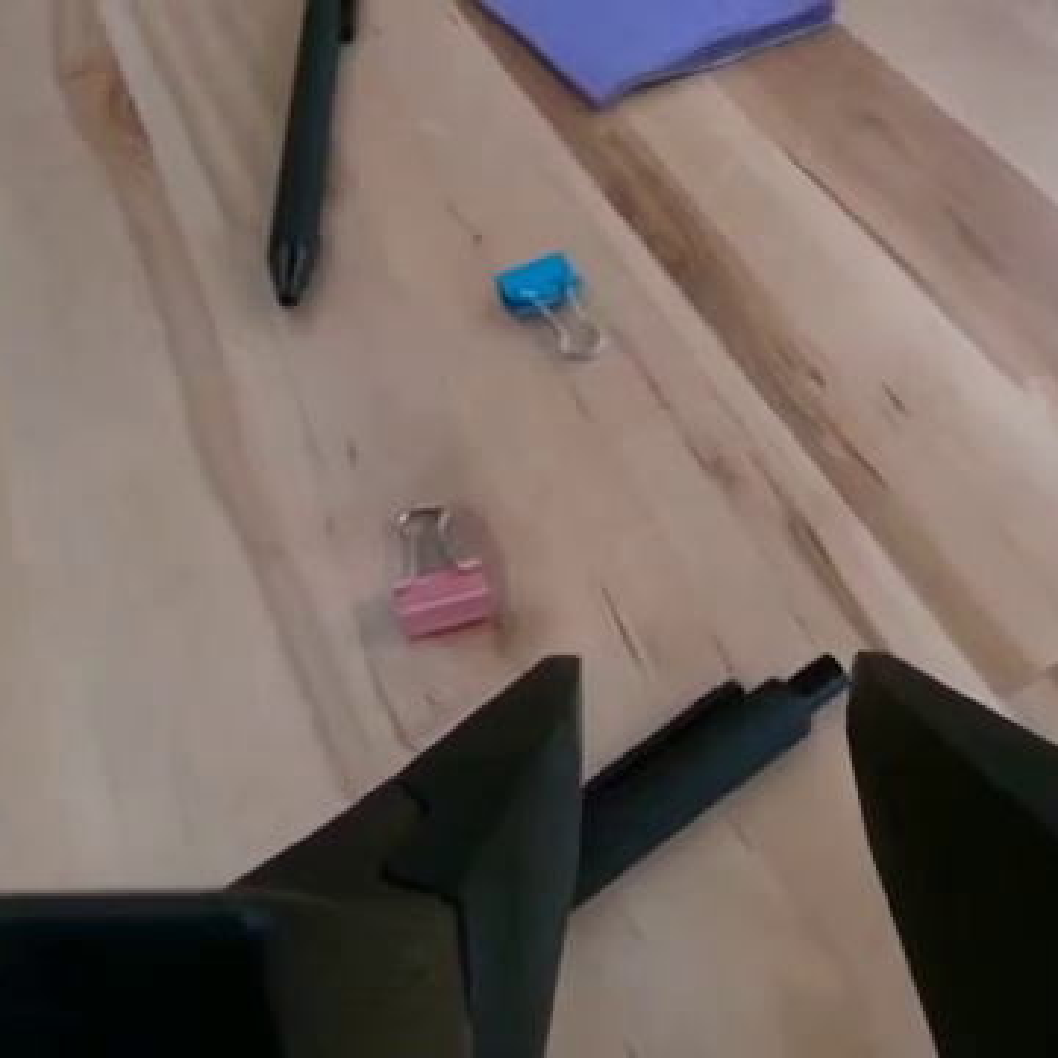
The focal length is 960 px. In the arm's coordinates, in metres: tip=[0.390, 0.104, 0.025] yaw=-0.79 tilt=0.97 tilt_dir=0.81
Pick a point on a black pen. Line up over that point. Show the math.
Black pen: at (697, 762)
Where the gripper would land: (729, 785)
Offset right in the picture ≈ -0.005 m
Offset up in the picture ≈ 0.004 m
Picture right, in the arm's axes = (cos(yaw), sin(yaw)) = (cos(-0.79), sin(-0.79)) = (0.704, -0.710)
Picture up, in the arm's axes = (-sin(yaw), cos(yaw)) = (0.710, 0.704)
Move = offset right * picture right + offset up * picture up = -0.005 * (0.704, -0.710) + 0.004 * (0.710, 0.704) = (-0.001, 0.006) m
Target = tip + move = (0.390, 0.104) + (-0.001, 0.006) = (0.389, 0.110) m
Length of the move = sqrt((-0.001)^2 + 0.006^2) = 0.006 m
Lined up to begin with (within 0.02 m)? 0.006 < 0.02, so yes
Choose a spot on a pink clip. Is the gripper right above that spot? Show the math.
Pink clip: at (439, 598)
Where the gripper would land: (729, 785)
Offset right in the picture ≈ -0.045 m
Offset up in the picture ≈ 0.032 m
Picture right, in the arm's axes = (cos(yaw), sin(yaw)) = (cos(-0.79), sin(-0.79)) = (0.704, -0.710)
Picture up, in the arm's axes = (-sin(yaw), cos(yaw)) = (0.710, 0.704)
Move = offset right * picture right + offset up * picture up = -0.045 * (0.704, -0.710) + 0.032 * (0.710, 0.704) = (-0.009, 0.054) m
Target = tip + move = (0.390, 0.104) + (-0.009, 0.054) = (0.381, 0.158) m
Length of the move = sqrt((-0.009)^2 + 0.054^2) = 0.055 m
Lined up (within 0.02 m)? 0.055 >= 0.02, so no
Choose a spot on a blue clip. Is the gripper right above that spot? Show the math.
Blue clip: at (542, 283)
Where the gripper would land: (729, 785)
Offset right in the picture ≈ -0.032 m
Offset up in the picture ≈ 0.102 m
Picture right, in the arm's axes = (cos(yaw), sin(yaw)) = (cos(-0.79), sin(-0.79)) = (0.704, -0.710)
Picture up, in the arm's axes = (-sin(yaw), cos(yaw)) = (0.710, 0.704)
Move = offset right * picture right + offset up * picture up = -0.032 * (0.704, -0.710) + 0.102 * (0.710, 0.704) = (0.050, 0.095) m
Target = tip + move = (0.390, 0.104) + (0.050, 0.095) = (0.440, 0.199) m
Length of the move = sqrt(0.050^2 + 0.095^2) = 0.107 m
Lined up (within 0.02 m)? 0.107 >= 0.02, so no
